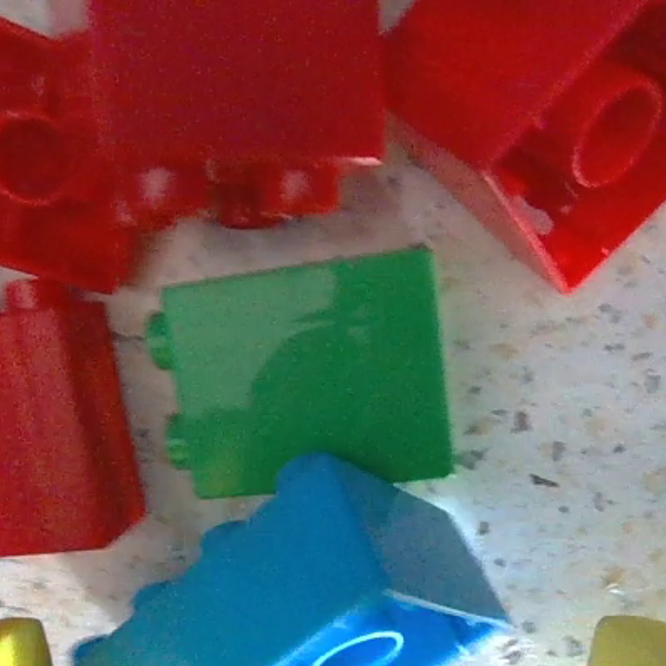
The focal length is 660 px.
After rotating this photo by 360 degrees, is the small red brick near <14, 420> to the left or right of the green brick near <307, 370>?
left

Which way would a fan aimed from the green brick near <307, 370> at the small red brick near <14, 420> push the air, right or left as seen by the camera?
left

